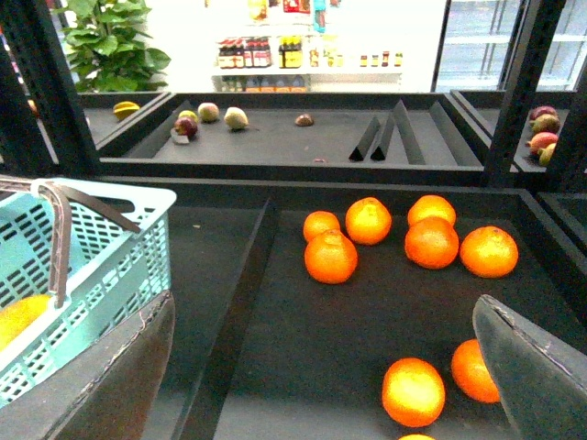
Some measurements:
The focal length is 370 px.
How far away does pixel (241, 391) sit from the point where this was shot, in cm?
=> Looks like 52 centimeters.
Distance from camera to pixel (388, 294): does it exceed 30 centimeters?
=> yes
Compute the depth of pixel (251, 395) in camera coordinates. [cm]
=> It's 51 centimeters away.
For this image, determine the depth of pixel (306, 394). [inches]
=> About 20 inches from the camera.
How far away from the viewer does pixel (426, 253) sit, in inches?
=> Close to 27 inches.
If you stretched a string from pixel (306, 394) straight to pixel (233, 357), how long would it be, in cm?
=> Roughly 12 centimeters.
